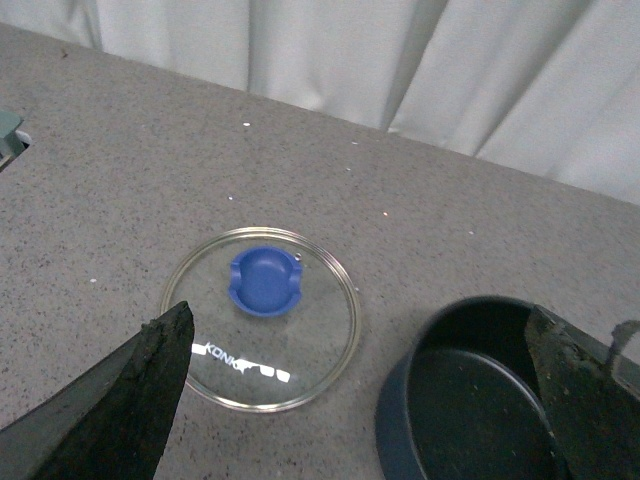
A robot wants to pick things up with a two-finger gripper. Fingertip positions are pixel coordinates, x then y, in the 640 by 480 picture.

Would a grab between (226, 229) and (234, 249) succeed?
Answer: Yes

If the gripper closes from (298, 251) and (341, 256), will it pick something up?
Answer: No

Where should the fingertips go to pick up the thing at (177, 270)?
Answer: [[303, 271], [334, 238]]

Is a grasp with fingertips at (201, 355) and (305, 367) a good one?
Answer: No

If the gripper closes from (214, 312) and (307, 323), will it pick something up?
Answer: Yes

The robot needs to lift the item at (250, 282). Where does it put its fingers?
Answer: [[215, 292], [309, 304]]

